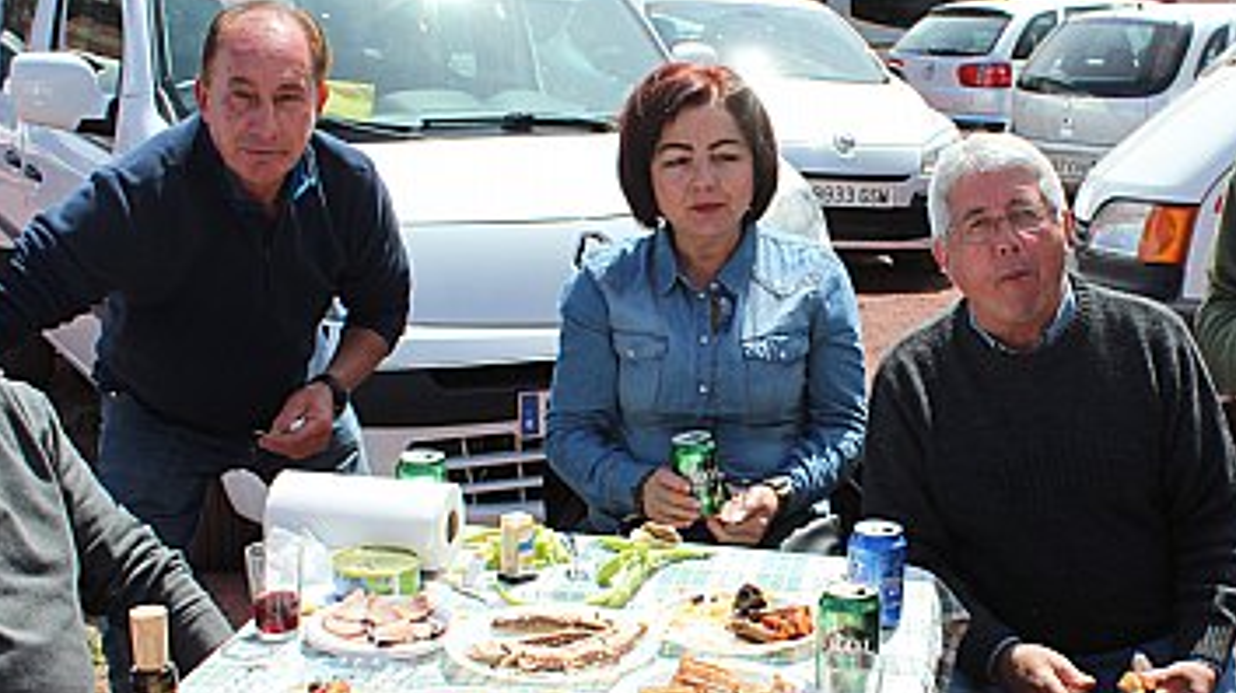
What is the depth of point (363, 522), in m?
3.182
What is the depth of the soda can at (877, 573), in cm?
303.9
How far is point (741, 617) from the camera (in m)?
2.979
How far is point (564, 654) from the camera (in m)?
2.873
